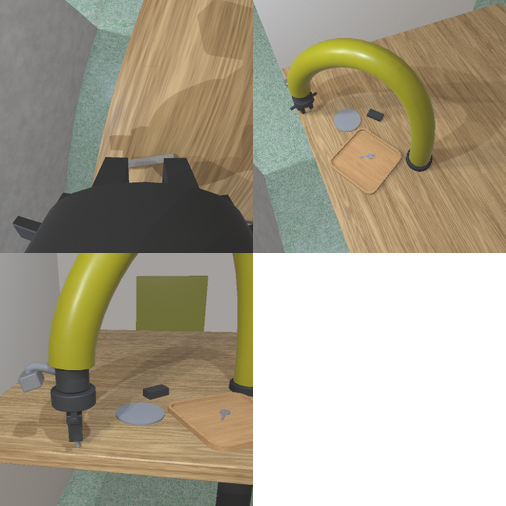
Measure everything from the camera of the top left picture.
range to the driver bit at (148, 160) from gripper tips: 1.1 cm.
